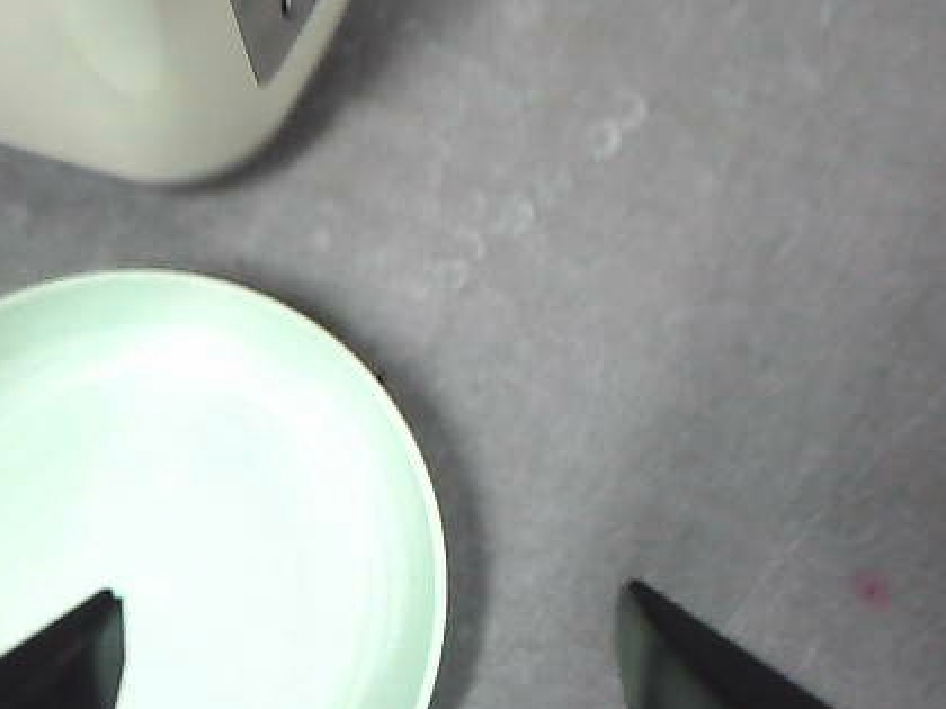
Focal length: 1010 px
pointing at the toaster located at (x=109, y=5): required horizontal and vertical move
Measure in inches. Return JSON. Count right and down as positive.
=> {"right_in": -2.7, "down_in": -2.6}
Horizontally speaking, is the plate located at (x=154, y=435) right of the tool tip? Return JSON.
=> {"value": false}
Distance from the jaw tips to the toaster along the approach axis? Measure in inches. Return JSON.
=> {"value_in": 6.9}
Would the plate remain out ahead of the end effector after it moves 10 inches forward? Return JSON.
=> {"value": false}
